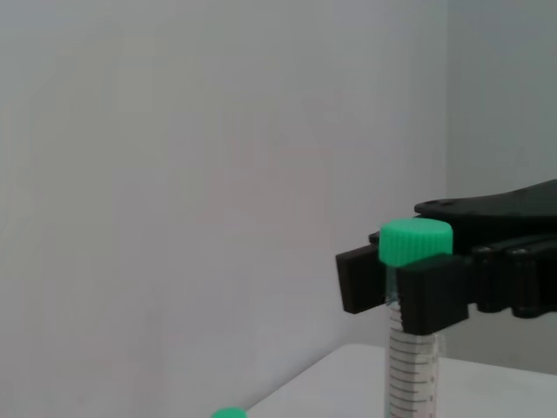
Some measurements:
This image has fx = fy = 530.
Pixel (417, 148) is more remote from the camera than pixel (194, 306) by 28.9 cm.
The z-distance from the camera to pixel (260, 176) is 48.7 cm.
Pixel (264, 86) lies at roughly 48.7 cm from the camera.
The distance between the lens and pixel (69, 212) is 34.6 cm.
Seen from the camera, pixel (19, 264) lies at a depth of 32.4 cm.
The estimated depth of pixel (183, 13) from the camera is 41.2 cm.
